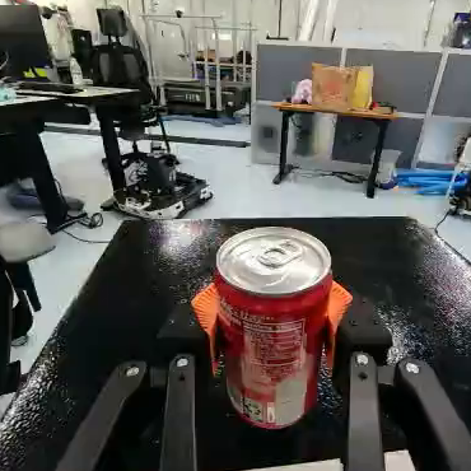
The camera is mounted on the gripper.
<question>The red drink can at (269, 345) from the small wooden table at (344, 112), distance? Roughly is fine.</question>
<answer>Approximately 2.4 meters.</answer>
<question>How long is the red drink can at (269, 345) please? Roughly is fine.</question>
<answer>Approximately 0.1 meters.</answer>
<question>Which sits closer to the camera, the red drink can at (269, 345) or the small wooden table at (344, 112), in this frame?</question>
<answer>The red drink can.</answer>
